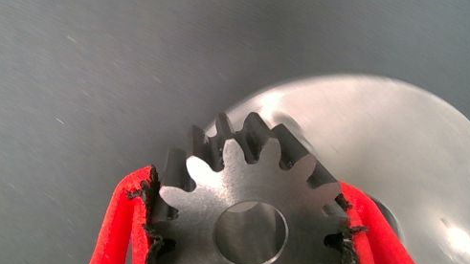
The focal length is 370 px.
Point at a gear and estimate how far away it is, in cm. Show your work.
Location: (229, 253)
Opposite edges: (160, 201), (338, 232)
Size in pixels = sqrt((338 - 160)**2 + (232 - 201)**2) = 181 px
Real size ~ 3.9 cm
Distance from the camera = focal length * real size / size in pixels = 370 * 3.9 / 181 = 8.0 cm
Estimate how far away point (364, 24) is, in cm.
13.0
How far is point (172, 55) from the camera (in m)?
0.130
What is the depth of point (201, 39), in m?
0.129
